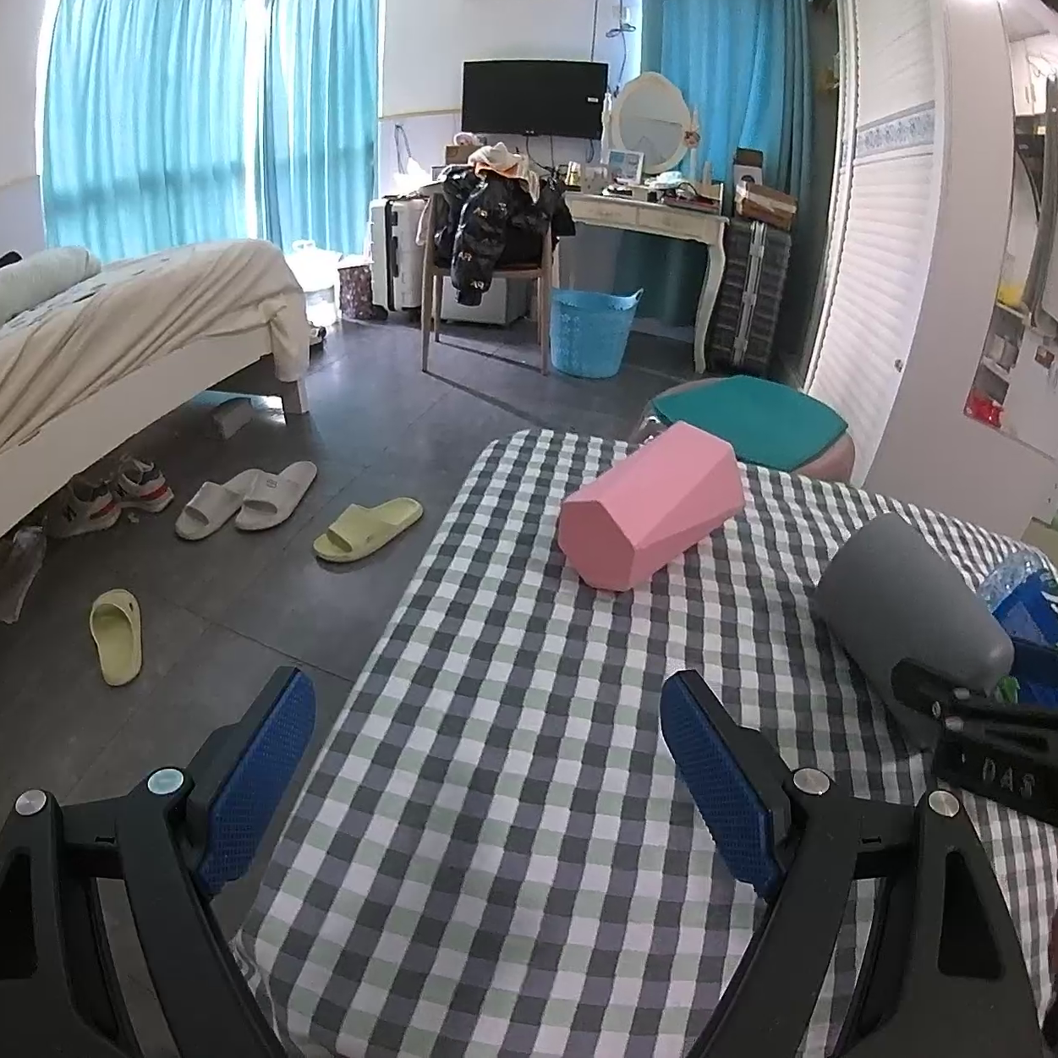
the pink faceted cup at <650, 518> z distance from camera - 0.234 meters
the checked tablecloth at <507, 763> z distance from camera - 0.184 meters
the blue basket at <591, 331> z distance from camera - 1.782 meters
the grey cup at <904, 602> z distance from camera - 0.176 meters
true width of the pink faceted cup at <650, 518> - 0.057 meters
